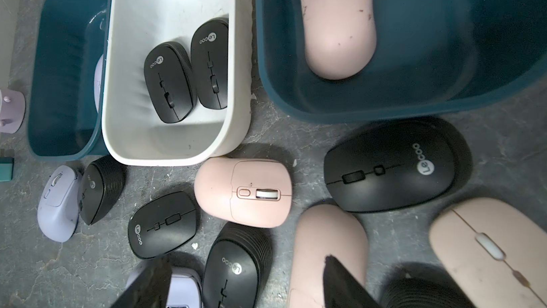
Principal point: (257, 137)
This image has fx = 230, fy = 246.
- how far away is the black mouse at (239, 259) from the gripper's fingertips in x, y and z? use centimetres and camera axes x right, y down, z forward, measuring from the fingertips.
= (-0.9, 5.1, 10.5)
